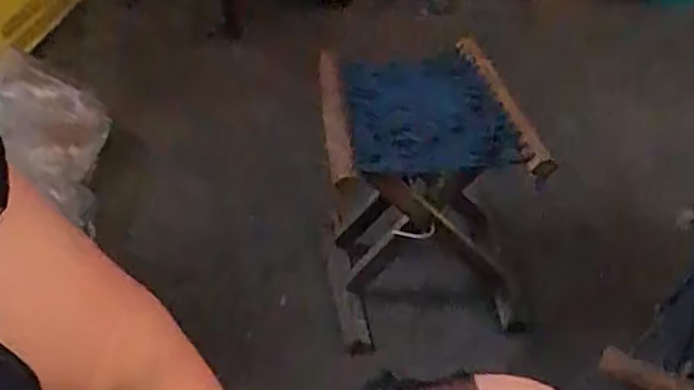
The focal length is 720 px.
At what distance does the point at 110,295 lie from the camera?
32.9 centimetres

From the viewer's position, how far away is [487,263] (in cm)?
100.7

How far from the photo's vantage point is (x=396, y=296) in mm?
1085

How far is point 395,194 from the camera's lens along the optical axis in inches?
38.57

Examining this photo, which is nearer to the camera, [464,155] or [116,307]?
[116,307]

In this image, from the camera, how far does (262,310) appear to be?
1.06 metres

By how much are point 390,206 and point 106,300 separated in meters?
0.69

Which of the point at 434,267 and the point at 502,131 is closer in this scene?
the point at 502,131

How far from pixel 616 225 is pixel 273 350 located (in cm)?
52.5

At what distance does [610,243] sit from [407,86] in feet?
1.24

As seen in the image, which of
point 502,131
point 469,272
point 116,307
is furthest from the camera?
point 469,272

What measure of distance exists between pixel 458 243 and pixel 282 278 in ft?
0.84

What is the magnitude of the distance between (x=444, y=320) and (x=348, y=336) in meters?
0.14

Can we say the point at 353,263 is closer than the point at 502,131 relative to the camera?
No

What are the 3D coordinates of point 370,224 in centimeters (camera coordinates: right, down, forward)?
(3.4, 4.3, 104.6)

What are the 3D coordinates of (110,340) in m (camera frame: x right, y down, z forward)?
(-0.107, 0.066, 0.327)

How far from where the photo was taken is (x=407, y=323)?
3.563 ft

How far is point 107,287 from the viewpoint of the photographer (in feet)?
1.08

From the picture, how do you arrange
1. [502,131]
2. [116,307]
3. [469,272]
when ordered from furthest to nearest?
[469,272] → [502,131] → [116,307]

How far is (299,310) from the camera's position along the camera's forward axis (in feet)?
3.43

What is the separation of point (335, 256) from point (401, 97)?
0.959 ft

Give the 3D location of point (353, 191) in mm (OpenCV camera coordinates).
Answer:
(10, -4, 1017)

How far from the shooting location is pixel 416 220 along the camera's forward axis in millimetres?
1005
